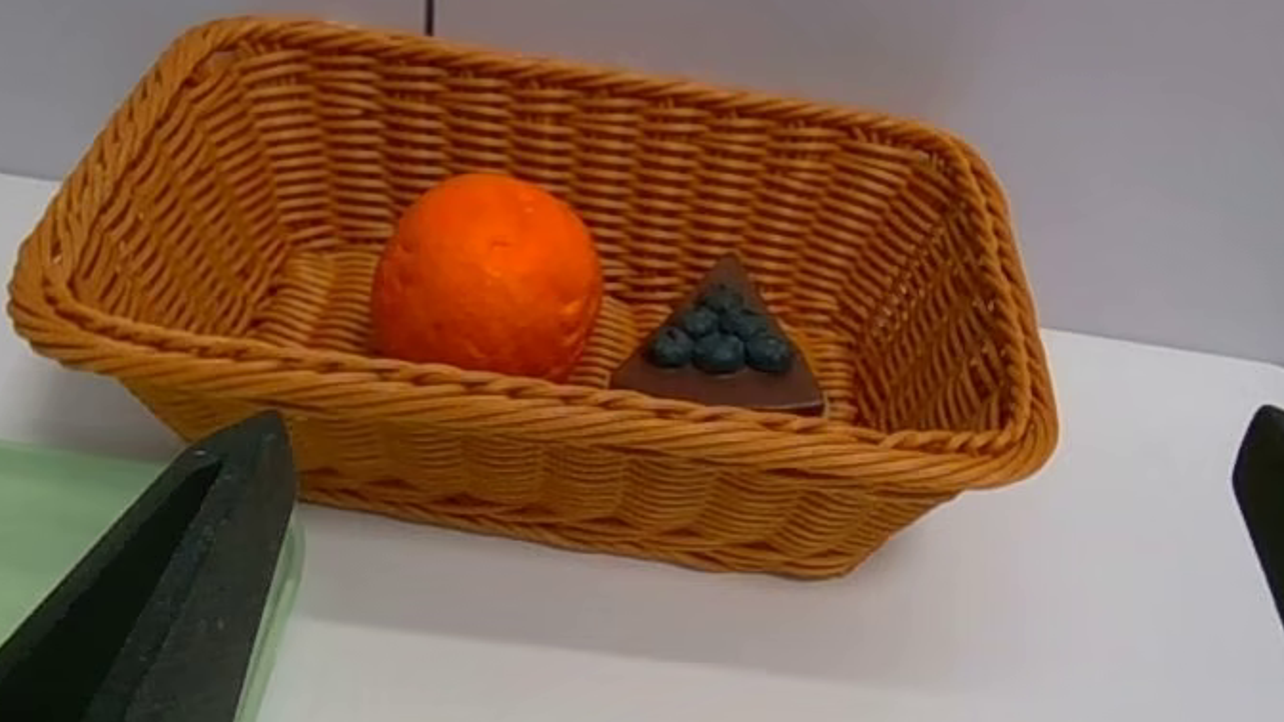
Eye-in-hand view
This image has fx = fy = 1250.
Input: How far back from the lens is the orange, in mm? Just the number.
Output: 385
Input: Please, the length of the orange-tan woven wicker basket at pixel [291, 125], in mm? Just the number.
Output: 296
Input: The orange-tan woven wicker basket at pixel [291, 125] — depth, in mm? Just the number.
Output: 469
